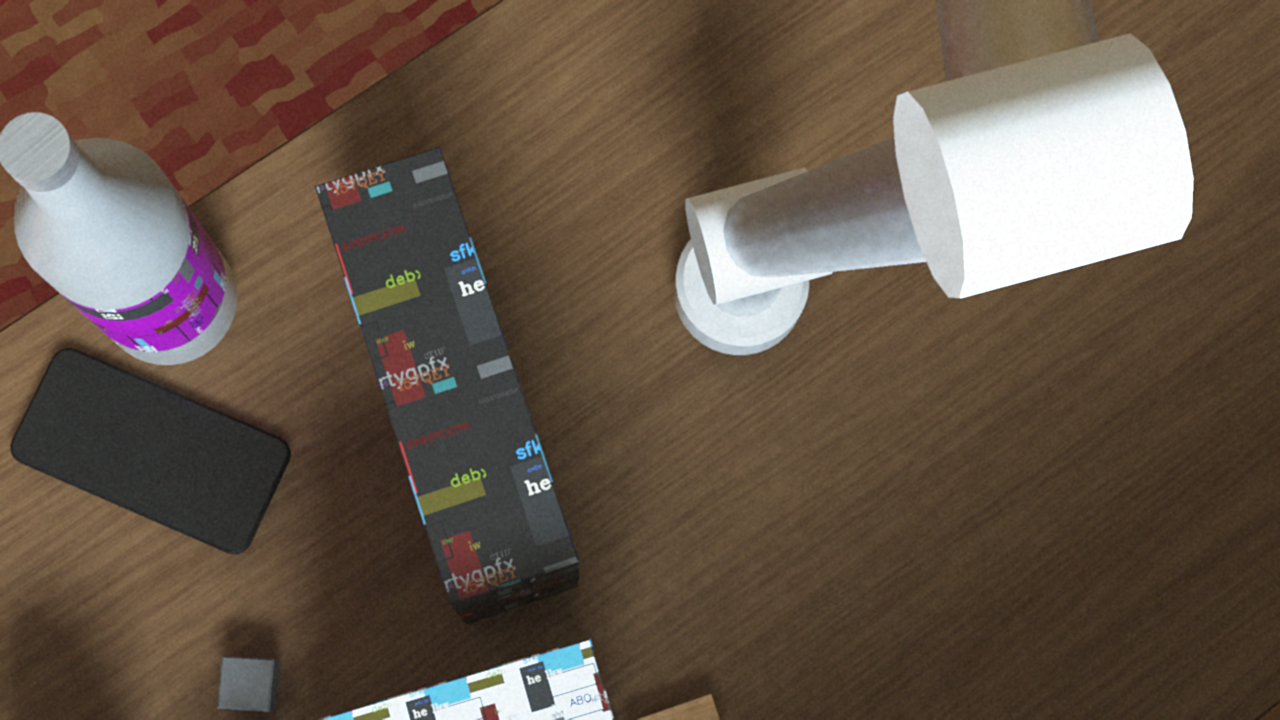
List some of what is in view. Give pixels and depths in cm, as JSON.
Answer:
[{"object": "phone", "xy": [151, 450], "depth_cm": 115.5}, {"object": "cube", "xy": [248, 684], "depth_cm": 111.4}]

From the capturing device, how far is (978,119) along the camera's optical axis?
1.729 ft

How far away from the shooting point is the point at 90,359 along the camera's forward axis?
1163mm

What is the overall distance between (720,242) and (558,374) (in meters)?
0.18

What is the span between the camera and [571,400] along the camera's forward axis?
3.856ft

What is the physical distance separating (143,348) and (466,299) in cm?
20.9

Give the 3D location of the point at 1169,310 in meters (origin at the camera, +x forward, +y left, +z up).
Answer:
(1.195, -0.300, 0.028)

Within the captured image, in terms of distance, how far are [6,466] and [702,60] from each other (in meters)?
0.45

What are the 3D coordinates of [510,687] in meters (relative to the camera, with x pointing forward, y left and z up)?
(0.939, 0.058, -0.146)

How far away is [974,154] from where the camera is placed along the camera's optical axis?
0.52 m

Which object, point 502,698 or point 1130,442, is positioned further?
point 1130,442

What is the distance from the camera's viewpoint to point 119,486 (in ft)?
3.77

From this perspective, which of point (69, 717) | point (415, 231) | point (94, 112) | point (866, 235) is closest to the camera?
point (866, 235)

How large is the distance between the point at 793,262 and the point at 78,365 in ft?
1.55

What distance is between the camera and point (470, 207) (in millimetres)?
1194

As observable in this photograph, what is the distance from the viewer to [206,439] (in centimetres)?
115.7

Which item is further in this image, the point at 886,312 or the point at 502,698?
the point at 886,312

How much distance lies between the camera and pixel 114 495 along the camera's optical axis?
114.9 centimetres
